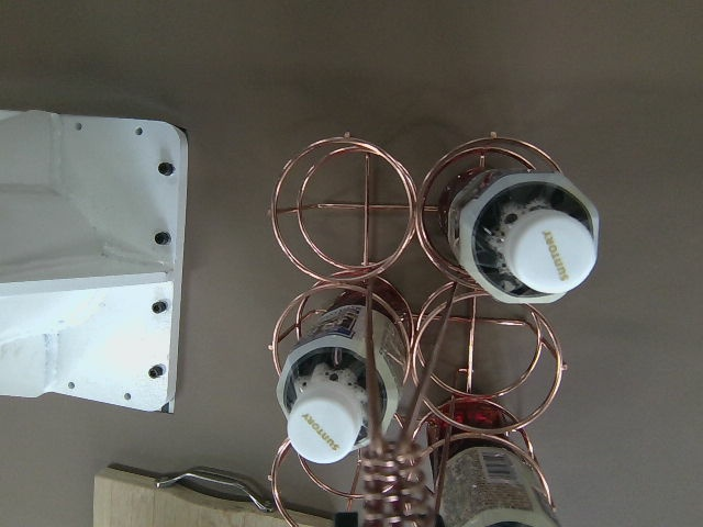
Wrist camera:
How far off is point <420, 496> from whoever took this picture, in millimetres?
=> Roughly 205 millimetres.
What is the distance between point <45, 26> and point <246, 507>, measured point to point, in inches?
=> Roughly 18.4 inches.
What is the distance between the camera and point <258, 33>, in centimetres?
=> Roughly 41.8 centimetres.
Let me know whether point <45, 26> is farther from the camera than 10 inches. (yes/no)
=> Yes.
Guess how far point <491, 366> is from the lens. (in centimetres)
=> Roughly 41.0 centimetres.
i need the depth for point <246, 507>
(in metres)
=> Roughly 0.456 metres.
